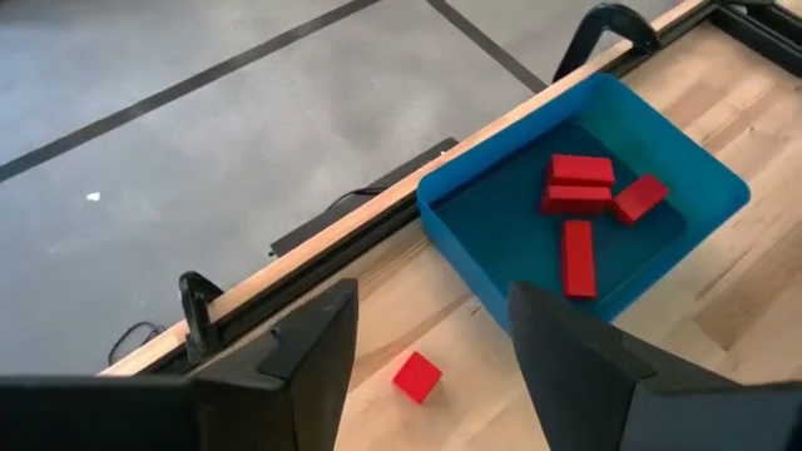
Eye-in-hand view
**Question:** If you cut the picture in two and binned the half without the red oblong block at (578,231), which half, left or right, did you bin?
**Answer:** left

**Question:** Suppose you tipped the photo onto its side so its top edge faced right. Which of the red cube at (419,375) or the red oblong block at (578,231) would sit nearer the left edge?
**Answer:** the red cube

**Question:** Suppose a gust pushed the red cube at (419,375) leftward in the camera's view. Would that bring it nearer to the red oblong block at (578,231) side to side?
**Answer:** no

